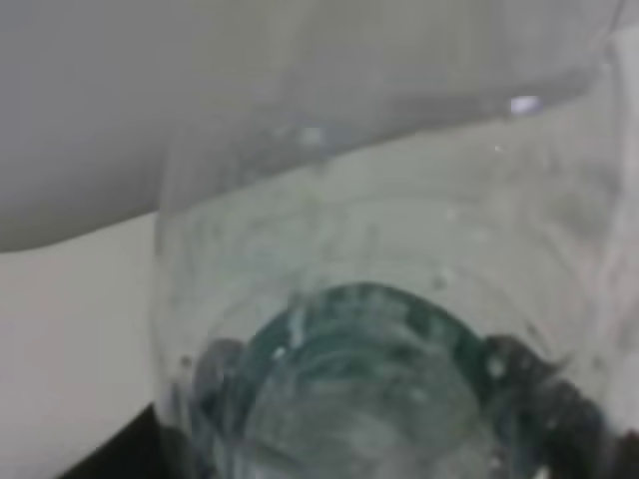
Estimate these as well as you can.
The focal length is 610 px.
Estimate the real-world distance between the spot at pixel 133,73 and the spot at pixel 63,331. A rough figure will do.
about 106 millimetres
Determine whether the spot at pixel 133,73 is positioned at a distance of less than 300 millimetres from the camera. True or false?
true
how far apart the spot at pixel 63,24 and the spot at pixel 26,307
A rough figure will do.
about 95 millimetres
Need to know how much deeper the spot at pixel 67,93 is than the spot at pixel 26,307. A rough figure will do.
about 58 millimetres
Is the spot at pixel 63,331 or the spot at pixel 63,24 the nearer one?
the spot at pixel 63,331
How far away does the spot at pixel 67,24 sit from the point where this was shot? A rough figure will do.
about 193 millimetres
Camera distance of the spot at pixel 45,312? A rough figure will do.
about 148 millimetres
